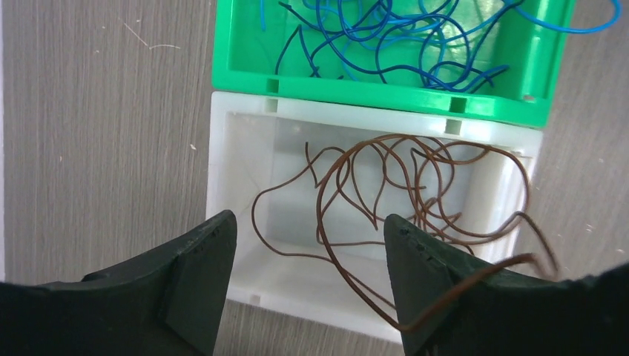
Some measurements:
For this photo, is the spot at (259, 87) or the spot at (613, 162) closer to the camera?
the spot at (259, 87)
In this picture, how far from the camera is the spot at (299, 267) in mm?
about 218 millimeters
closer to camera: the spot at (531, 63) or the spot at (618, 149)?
the spot at (531, 63)
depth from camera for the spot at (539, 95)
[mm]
about 168 millimeters
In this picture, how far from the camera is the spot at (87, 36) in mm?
about 274 millimeters
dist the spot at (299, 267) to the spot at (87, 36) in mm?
about 266 millimeters
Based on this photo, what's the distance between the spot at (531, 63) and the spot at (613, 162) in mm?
about 99 millimeters
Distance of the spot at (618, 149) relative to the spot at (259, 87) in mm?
about 223 millimeters
